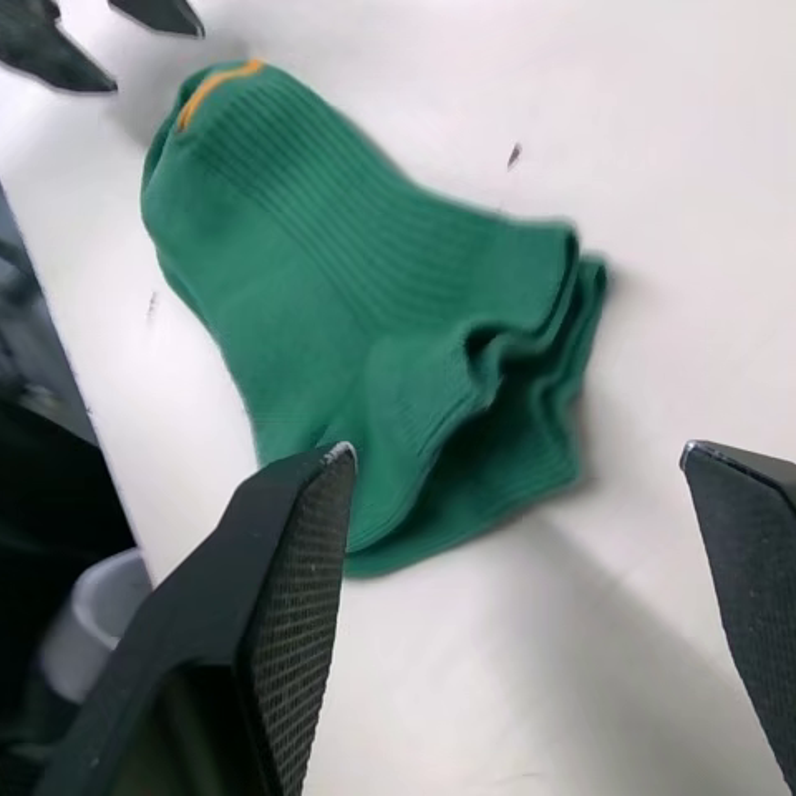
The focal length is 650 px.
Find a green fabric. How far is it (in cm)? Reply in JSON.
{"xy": [408, 324], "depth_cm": 17.1}
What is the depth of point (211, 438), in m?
0.192
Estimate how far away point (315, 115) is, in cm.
21.6
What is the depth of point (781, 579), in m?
0.073
